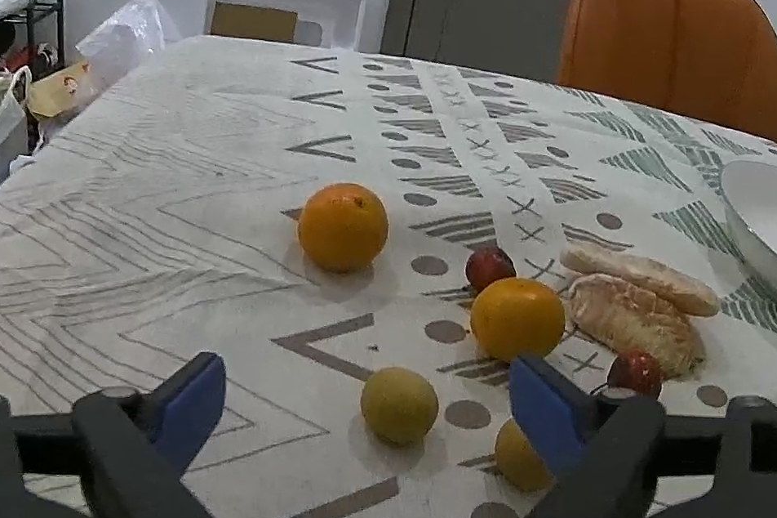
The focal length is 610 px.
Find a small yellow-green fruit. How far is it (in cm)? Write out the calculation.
Pixel: (401, 405)
Opposite edges: (363, 389), (433, 423)
Size in pixels = sqrt((433 - 363)^2 + (423 - 389)^2) = 78 px
Actual size ≈ 2.7 cm
Distance from the camera = focal length * actual size / size in pixels = 610 * 2.7 / 78 = 21.1 cm
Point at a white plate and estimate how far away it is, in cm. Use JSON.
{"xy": [773, 206], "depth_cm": 40.0}
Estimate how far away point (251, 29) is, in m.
1.663
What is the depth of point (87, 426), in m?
0.082
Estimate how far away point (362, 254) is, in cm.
27.5
